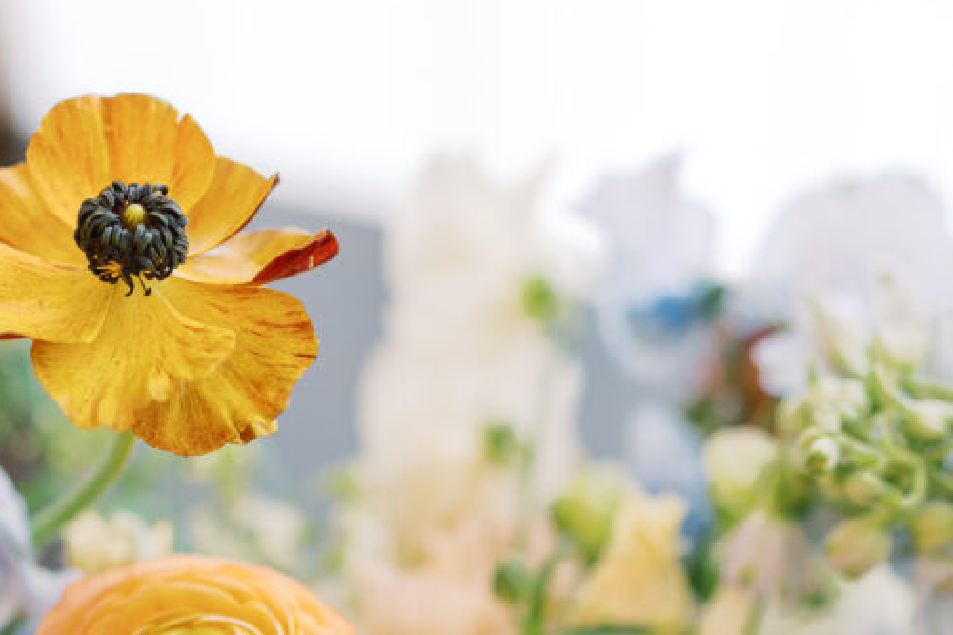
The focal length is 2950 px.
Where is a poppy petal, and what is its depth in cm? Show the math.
Position in the image: (220, 388)
Opposite edges: (69, 416), (315, 336)
Size in pixels = √((315 − 69)² + (416 − 336)²) = 259 px
Actual size ≈ 3.7 cm
Depth = focal length × actual size ÷ size in pixels = 2950 × 3.7 ÷ 259 = 42.1 cm
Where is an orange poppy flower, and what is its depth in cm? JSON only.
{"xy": [132, 273], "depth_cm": 41.6}
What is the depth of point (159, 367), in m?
0.421
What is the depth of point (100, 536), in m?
0.515
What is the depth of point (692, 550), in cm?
53.6
